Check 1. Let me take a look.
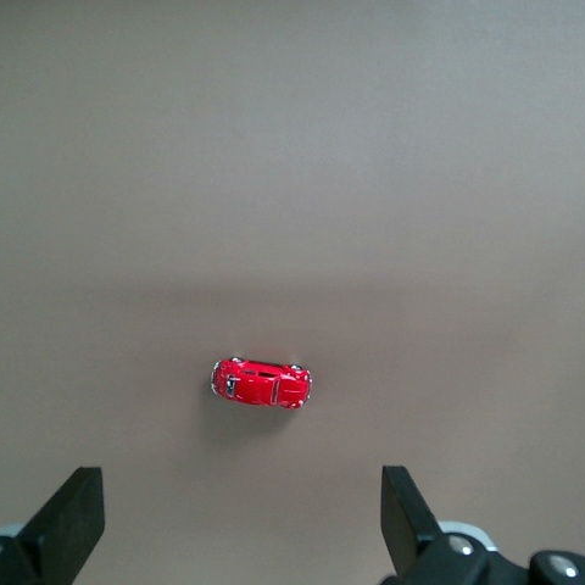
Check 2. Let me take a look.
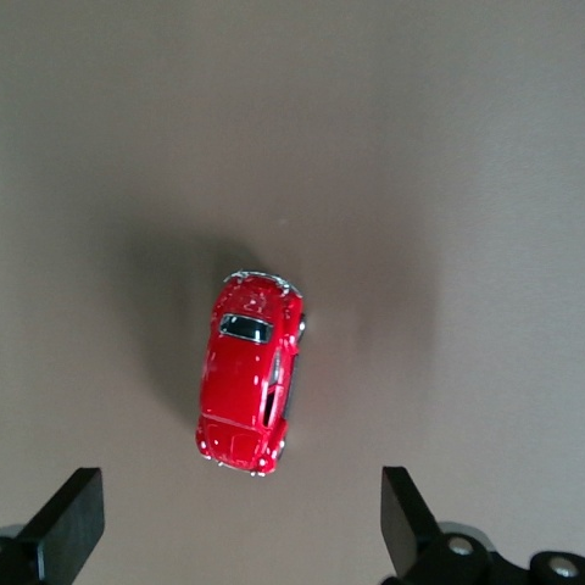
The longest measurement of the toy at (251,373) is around 4 inches.
